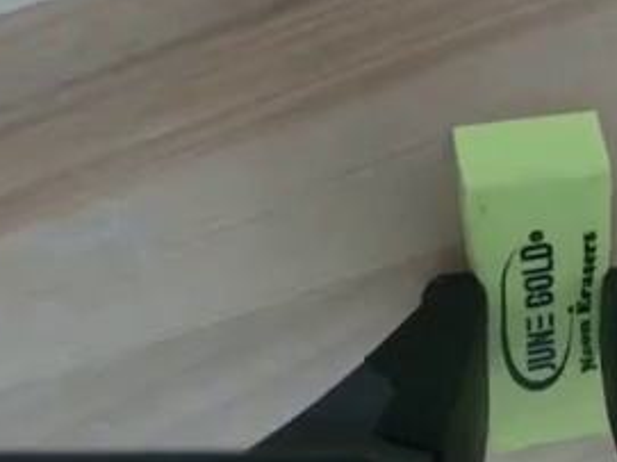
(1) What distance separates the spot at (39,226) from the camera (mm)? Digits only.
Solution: 100
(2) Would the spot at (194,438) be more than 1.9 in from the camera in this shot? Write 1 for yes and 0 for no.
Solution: 1
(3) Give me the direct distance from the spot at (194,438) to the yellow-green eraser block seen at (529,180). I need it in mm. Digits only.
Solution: 60
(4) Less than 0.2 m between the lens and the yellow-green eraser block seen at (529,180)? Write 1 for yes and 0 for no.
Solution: 1
